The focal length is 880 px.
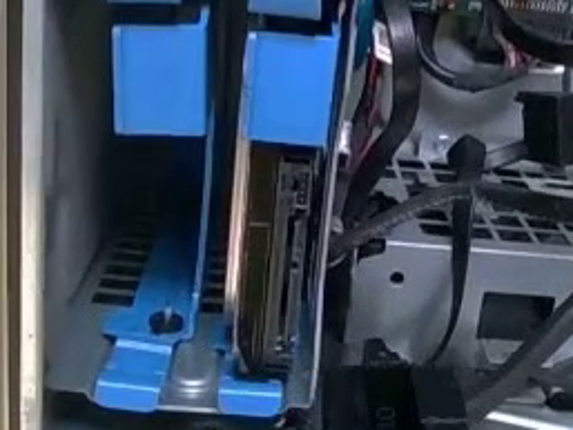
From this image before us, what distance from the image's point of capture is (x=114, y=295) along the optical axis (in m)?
0.279

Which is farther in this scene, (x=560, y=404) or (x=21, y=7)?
(x=560, y=404)

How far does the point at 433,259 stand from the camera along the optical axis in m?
0.282

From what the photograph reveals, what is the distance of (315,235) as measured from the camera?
227mm

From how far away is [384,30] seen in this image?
237 mm

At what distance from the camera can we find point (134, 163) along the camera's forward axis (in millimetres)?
339

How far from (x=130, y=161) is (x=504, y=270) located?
0.470ft

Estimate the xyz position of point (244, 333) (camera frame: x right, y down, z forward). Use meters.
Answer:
(-0.011, 0.030, 0.234)

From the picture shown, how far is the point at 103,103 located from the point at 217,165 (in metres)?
0.047

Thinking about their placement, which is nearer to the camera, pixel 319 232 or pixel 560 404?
pixel 319 232

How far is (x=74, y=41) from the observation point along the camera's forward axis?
0.220 meters

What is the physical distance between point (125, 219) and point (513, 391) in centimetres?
15.3

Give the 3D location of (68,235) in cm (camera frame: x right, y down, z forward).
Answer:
(-6.1, 0.5, 25.2)

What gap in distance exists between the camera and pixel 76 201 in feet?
0.852

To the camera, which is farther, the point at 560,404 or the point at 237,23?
the point at 560,404

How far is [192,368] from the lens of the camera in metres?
0.248

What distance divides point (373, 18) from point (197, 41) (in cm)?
6.2
